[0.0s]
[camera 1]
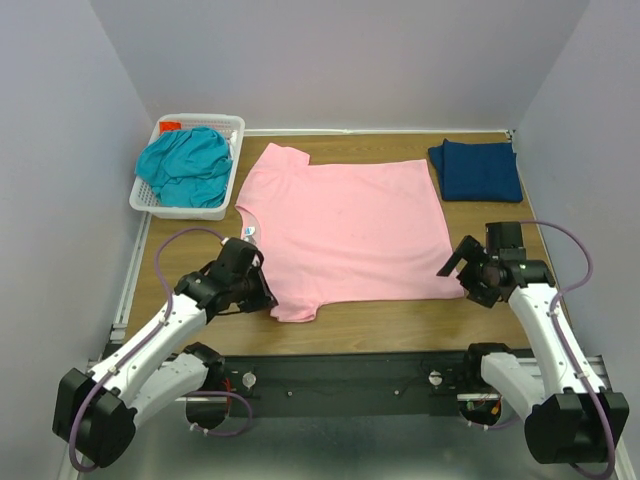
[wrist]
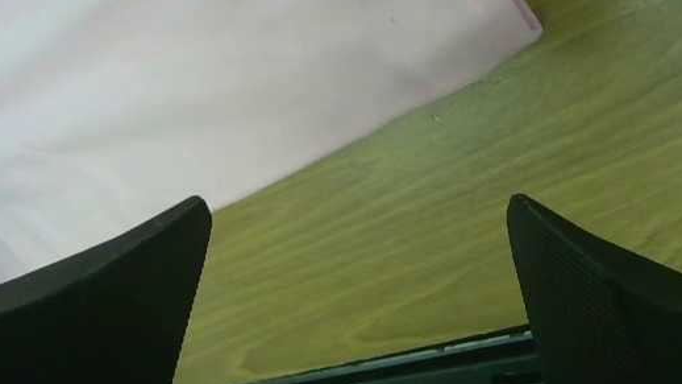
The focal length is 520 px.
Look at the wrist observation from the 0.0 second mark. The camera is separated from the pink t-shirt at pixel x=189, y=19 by 24.2 centimeters.
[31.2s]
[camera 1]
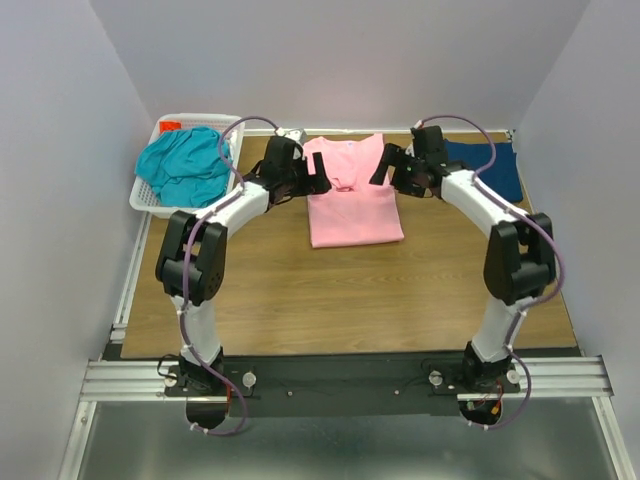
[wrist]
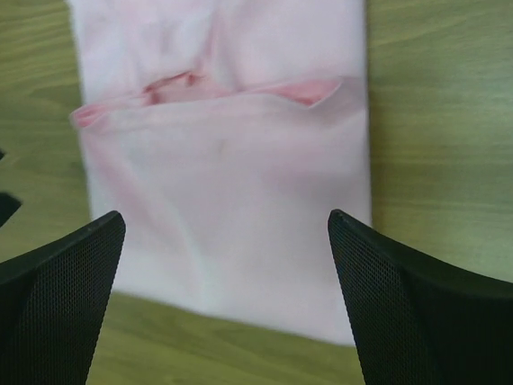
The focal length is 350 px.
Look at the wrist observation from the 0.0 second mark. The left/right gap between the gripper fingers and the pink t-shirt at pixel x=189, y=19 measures 8.1 centimeters left.
